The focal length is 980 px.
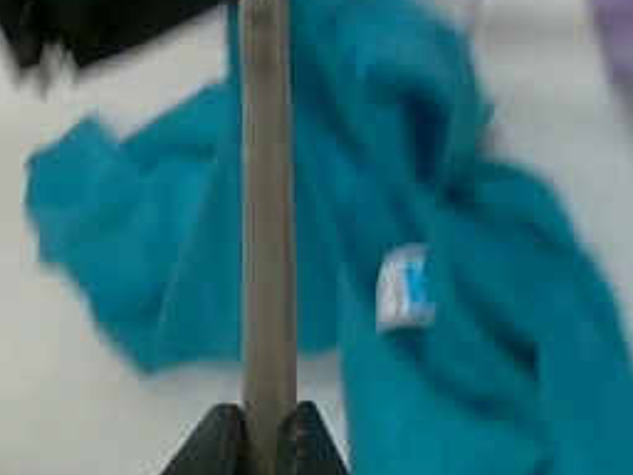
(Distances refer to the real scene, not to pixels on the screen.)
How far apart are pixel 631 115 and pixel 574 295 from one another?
0.382 ft

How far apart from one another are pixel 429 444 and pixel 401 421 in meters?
0.014

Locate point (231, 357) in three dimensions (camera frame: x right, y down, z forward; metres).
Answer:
(-0.049, 0.069, 0.561)

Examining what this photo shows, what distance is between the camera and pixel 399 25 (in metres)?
0.379

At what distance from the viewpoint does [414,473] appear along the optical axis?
1.240ft

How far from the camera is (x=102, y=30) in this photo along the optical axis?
0.330 m

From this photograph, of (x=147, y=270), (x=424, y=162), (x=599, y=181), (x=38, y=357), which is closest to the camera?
(x=424, y=162)

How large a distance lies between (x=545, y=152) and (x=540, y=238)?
76mm

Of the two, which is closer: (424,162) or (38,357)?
(424,162)

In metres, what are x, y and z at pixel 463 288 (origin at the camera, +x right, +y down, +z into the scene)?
(0.061, 0.021, 0.406)

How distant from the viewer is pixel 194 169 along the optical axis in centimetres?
60.8

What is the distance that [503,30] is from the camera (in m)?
0.566

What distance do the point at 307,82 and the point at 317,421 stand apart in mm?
255

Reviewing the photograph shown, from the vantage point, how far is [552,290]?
1.460 ft

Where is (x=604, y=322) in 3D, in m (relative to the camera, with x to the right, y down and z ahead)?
(0.132, 0.039, 0.448)

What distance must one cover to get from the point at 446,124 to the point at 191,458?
289 millimetres

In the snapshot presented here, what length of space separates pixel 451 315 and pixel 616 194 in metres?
0.161

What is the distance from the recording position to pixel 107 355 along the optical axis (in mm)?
635

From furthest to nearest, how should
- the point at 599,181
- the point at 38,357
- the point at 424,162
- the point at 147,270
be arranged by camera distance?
the point at 38,357
the point at 147,270
the point at 599,181
the point at 424,162

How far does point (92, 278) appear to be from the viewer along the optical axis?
24.91 inches

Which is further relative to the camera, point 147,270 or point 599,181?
point 147,270

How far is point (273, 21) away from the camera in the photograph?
16.7cm
